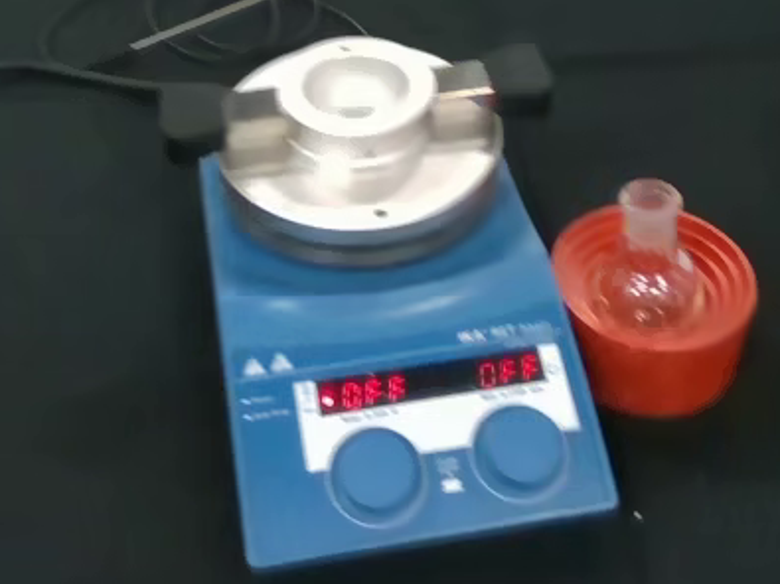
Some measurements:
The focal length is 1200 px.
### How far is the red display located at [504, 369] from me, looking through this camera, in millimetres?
~537 millimetres

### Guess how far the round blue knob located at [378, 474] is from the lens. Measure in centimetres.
~50.3 centimetres

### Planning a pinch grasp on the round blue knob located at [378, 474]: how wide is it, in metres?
~0.037 metres

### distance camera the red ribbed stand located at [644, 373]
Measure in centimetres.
~55.5 centimetres

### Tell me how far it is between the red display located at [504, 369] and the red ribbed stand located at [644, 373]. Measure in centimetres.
~6.9 centimetres

